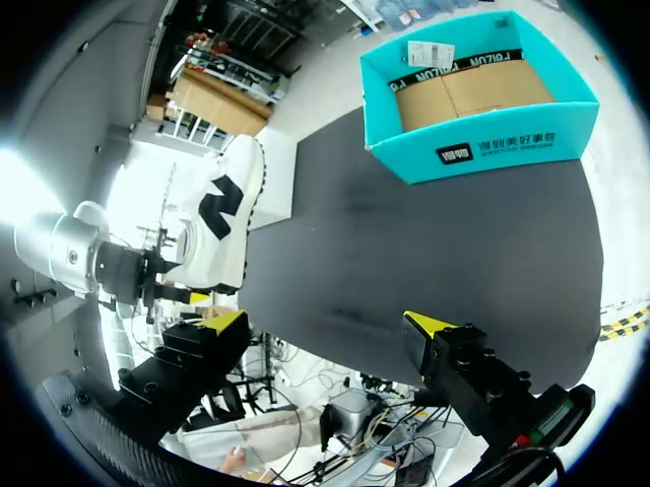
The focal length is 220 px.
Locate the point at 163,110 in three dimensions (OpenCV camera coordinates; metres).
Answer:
(-3.459, -2.735, 2.961)

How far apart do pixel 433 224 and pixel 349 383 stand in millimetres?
1303

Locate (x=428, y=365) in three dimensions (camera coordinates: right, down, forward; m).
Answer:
(0.041, 0.051, 0.068)

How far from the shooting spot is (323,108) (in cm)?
203.4

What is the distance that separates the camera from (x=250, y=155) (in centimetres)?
32.2

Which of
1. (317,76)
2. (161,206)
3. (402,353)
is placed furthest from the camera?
(161,206)

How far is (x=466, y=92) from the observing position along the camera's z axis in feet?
1.035

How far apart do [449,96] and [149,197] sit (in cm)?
523.6

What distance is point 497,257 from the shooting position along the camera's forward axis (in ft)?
0.893

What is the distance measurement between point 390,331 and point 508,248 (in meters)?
0.276

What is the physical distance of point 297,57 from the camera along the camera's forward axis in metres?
3.015

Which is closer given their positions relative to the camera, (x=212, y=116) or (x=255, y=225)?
(x=255, y=225)

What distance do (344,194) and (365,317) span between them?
30.4 centimetres

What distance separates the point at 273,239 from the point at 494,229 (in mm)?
667

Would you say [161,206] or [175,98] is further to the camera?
[161,206]

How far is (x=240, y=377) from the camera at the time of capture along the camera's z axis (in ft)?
5.780

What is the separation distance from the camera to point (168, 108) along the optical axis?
115.50 inches

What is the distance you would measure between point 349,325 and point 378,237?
0.209m

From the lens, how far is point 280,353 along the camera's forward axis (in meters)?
1.844

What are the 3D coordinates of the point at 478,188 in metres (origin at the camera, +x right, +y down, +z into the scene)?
(0.276, -0.091, 0.309)

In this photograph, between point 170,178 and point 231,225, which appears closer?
point 231,225

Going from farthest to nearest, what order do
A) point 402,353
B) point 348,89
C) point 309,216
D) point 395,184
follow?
point 348,89
point 309,216
point 395,184
point 402,353

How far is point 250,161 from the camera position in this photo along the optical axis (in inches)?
12.64
